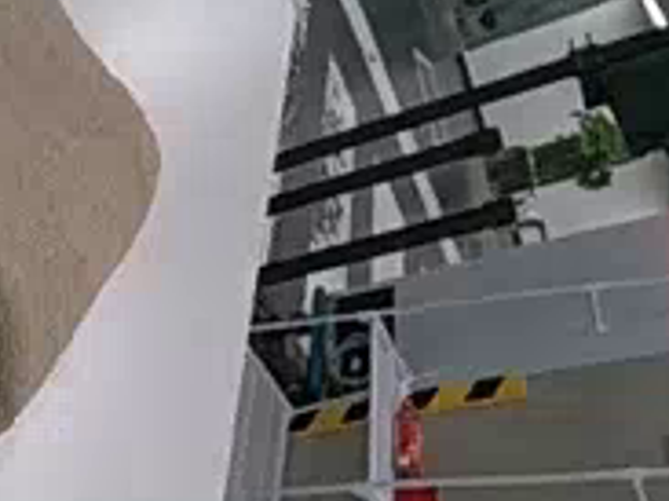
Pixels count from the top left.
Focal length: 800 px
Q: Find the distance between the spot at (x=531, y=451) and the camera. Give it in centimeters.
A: about 215.6 centimeters
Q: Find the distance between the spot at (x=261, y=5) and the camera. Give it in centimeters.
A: about 73.0 centimeters
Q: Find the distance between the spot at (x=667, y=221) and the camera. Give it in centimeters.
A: about 259.6 centimeters
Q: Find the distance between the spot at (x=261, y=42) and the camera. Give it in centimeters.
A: about 70.3 centimeters
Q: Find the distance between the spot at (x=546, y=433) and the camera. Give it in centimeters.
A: about 218.1 centimeters
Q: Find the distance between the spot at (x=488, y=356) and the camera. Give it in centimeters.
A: about 243.2 centimeters
